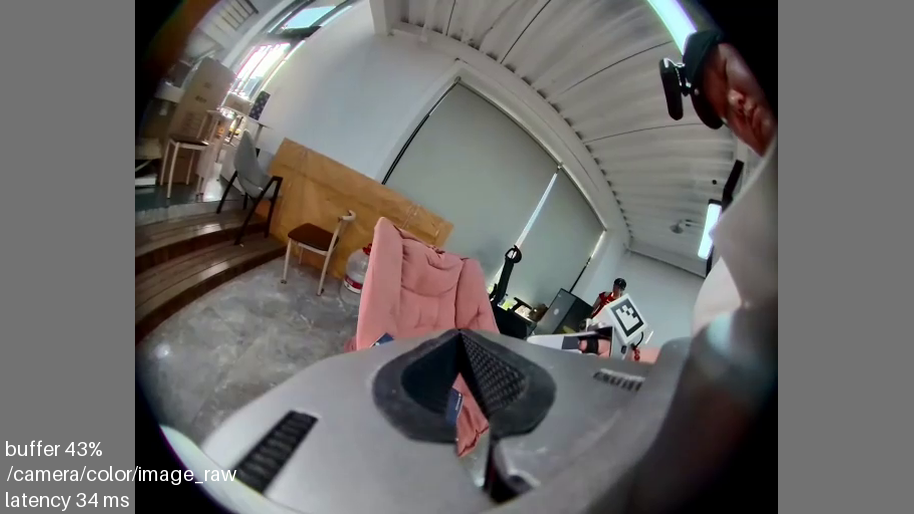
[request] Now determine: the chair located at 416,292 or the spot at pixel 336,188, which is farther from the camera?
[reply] The spot at pixel 336,188
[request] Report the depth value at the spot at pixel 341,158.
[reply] 1.03 m
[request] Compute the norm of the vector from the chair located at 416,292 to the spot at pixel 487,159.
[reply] 1.60 m
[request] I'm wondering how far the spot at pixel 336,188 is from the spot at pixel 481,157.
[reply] 1.45 m
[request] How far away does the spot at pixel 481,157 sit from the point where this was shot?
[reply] 1.49 m
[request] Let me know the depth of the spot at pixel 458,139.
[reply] 1.39 m
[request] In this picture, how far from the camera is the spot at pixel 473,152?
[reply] 1.46 m
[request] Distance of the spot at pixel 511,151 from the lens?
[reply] 1.53 m
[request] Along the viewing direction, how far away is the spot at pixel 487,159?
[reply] 1.51 m
